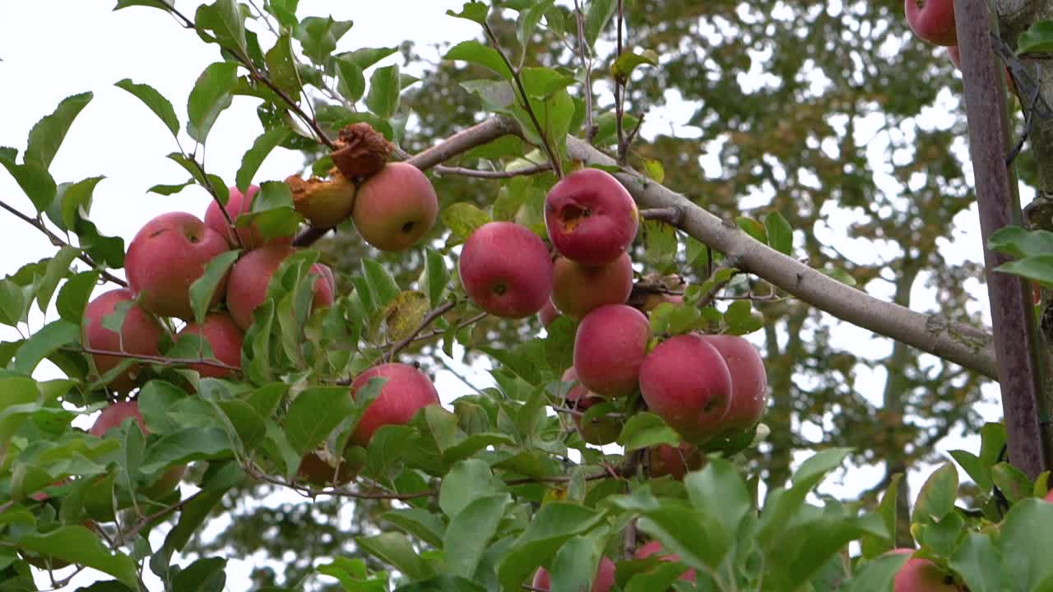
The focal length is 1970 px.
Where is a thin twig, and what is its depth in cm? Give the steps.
Position in the image: (492, 173)
Edges: (435, 172), (551, 169)
Apparent size = √((551 − 435)² + (172 − 169)²) = 116 px
Physical size ≈ 9.7 cm
Depth = focal length × physical size ÷ apparent size = 1970 × 9.7 ÷ 116 = 164.7 cm
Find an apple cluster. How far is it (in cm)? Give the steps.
Position in the image: (239, 296)
Edges: (81, 337), (432, 224)
Apparent size = √((432 − 81)² + (337 − 224)²) = 369 px
Physical size ≈ 28.7 cm
Depth = focal length × physical size ÷ apparent size = 1970 × 28.7 ÷ 369 = 153.2 cm
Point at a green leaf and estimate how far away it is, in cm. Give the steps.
Position in the image: (81, 552)
Edges: (19, 538), (137, 572)
Apparent size = √((137 − 19)² + (572 − 538)²) = 123 px
Physical size ≈ 8.0 cm
Depth = focal length × physical size ÷ apparent size = 1970 × 8.0 ÷ 123 = 128.1 cm
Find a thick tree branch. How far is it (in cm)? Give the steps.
Position in the image: (809, 280)
Edges: (567, 148), (996, 372)
Apparent size = √((996 − 567)² + (372 − 148)²) = 484 px
Physical size ≈ 37.3 cm
Depth = focal length × physical size ÷ apparent size = 1970 × 37.3 ÷ 484 = 151.8 cm
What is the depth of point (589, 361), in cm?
153.0
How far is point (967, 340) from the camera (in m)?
1.481
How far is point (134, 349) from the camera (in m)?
1.515
